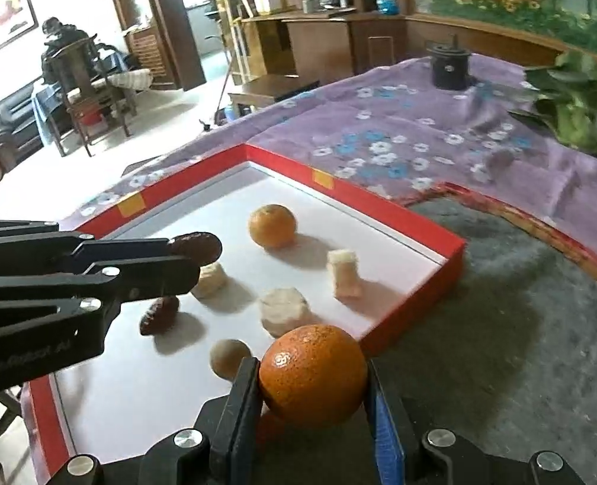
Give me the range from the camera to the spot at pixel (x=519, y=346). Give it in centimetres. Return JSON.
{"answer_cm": 17.9}
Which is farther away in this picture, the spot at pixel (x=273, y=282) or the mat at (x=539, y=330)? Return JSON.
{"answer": "spot at pixel (x=273, y=282)"}
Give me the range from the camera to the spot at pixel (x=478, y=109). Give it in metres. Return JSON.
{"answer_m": 0.427}
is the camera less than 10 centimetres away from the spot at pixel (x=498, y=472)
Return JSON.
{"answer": true}
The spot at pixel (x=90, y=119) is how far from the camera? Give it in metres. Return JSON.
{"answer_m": 3.062}
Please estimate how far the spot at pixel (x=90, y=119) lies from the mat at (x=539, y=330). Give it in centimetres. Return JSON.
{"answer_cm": 385.5}
